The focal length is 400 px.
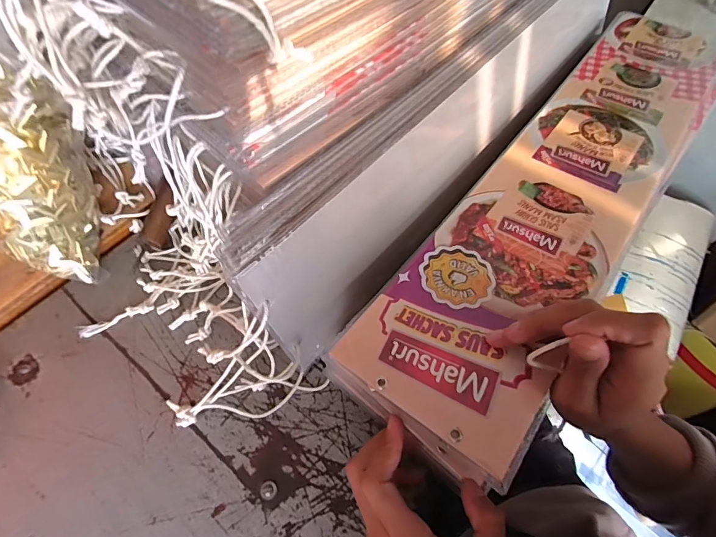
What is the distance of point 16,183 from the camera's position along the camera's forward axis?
290 millimetres

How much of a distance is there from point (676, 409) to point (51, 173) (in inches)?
51.43

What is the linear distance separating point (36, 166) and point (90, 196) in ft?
0.200

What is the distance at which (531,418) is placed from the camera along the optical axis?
0.233 m

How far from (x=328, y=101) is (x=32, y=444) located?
330 millimetres

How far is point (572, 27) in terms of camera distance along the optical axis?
0.465 metres

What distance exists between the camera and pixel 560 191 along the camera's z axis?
1.094 ft

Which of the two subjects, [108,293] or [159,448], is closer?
[159,448]

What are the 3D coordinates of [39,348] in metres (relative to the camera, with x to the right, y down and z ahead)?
(-0.257, 0.064, 0.345)

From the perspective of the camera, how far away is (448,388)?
0.246 metres

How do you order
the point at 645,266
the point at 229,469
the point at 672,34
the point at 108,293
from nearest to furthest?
1. the point at 229,469
2. the point at 108,293
3. the point at 672,34
4. the point at 645,266

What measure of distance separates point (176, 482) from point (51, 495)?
8.4 centimetres

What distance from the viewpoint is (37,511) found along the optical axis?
296 mm

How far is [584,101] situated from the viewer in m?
0.398

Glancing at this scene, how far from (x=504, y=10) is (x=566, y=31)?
159 mm

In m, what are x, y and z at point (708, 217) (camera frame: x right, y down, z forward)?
(0.763, -0.110, 0.820)

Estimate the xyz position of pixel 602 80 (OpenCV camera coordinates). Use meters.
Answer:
(0.265, -0.204, 0.413)

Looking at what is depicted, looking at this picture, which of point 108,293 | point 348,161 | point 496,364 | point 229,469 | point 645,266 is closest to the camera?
point 496,364

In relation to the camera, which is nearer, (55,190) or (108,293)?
(55,190)

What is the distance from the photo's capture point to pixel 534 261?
296 mm

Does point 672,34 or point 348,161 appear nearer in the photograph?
point 348,161

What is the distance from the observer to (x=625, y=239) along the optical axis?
11.78 inches

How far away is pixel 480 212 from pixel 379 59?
141 mm
